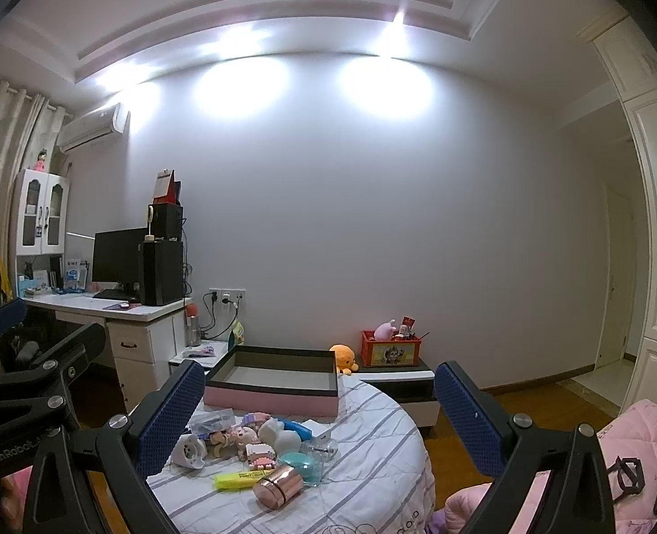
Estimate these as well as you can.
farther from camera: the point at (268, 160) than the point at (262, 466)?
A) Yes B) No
A) Yes

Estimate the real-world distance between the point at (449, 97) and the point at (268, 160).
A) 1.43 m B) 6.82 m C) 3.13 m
A) 1.43 m

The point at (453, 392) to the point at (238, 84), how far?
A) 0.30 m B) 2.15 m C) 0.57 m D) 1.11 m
B) 2.15 m

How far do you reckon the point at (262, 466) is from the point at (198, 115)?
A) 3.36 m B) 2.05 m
B) 2.05 m

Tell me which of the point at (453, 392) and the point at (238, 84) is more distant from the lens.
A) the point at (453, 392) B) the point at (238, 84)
B) the point at (238, 84)

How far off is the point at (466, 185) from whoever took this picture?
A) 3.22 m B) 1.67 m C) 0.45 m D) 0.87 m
B) 1.67 m

